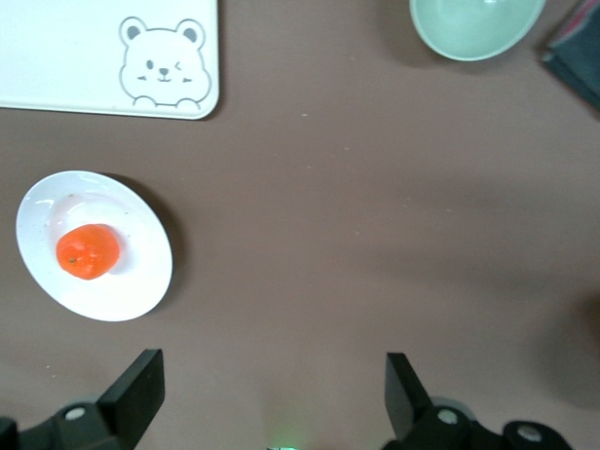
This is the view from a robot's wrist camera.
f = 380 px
the dark cloth near (584, 49) depth:
37.7 centimetres
nearer the camera, point (219, 75) or point (497, 4):
point (497, 4)
line length the green bowl near (478, 19) to the dark cloth near (584, 49):
10.9 centimetres
more remote of the green bowl near (478, 19) and point (313, 354):
point (313, 354)
point (200, 137) camera distance:
48.0 centimetres
depth order point (108, 296) vs point (411, 168) - farther:
point (108, 296)
est. distance point (313, 354) to point (200, 137):
35.2 centimetres
